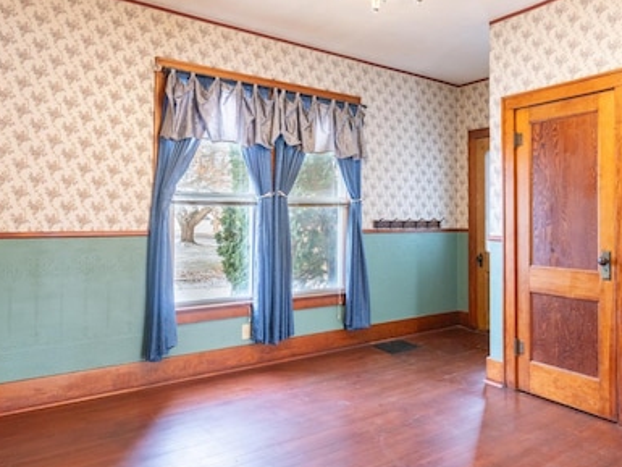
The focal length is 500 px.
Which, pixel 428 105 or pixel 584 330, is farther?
pixel 428 105

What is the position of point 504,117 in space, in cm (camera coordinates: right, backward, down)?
(150, -370, -90)

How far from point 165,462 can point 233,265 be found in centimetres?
190

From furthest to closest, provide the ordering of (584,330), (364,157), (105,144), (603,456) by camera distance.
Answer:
(364,157) → (105,144) → (584,330) → (603,456)

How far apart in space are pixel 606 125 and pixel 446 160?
2649mm

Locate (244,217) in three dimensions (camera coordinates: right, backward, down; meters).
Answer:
(-0.56, -4.46, -0.15)

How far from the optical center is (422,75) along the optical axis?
213 inches

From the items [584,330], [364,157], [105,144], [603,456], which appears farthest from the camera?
[364,157]

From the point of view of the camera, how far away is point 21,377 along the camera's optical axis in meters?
3.57

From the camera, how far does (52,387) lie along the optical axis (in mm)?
3665

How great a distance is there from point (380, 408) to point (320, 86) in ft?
9.65

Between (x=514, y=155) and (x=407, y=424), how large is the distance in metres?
2.06

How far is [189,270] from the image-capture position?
426 cm

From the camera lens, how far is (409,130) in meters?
5.37

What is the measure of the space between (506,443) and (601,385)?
2.73 feet

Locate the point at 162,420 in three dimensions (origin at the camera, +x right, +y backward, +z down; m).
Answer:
(-0.91, -3.34, 1.17)

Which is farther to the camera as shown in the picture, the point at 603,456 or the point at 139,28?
the point at 139,28

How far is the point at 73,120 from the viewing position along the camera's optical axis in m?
3.67

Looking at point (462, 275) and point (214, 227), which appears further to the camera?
point (462, 275)

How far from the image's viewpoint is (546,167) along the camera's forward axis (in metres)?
3.41

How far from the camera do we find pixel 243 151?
434 centimetres

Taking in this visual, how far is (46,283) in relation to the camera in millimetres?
3640

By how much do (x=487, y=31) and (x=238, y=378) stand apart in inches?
139
